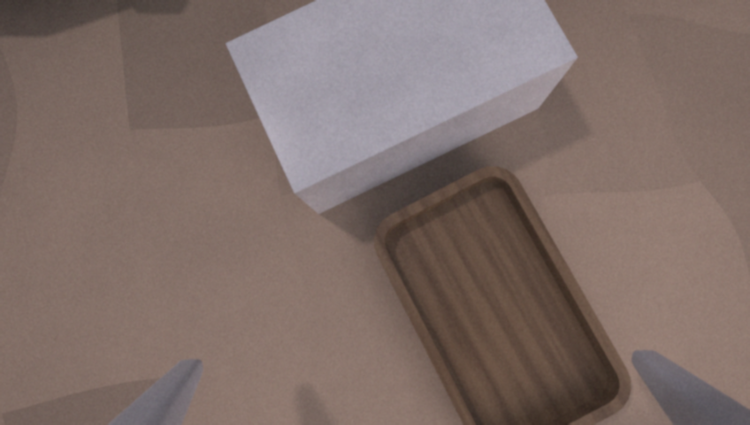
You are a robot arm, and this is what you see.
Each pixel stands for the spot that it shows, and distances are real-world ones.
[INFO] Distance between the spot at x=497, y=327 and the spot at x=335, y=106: 78 mm
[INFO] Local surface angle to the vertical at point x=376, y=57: 90 deg
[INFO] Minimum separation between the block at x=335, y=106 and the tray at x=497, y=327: 11 mm
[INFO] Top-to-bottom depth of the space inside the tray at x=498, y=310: 8 mm
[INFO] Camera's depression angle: 81 deg
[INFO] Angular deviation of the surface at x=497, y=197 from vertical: 90 deg
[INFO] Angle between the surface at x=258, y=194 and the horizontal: 0 deg
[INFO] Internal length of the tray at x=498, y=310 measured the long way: 69 mm
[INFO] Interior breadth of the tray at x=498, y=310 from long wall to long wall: 40 mm
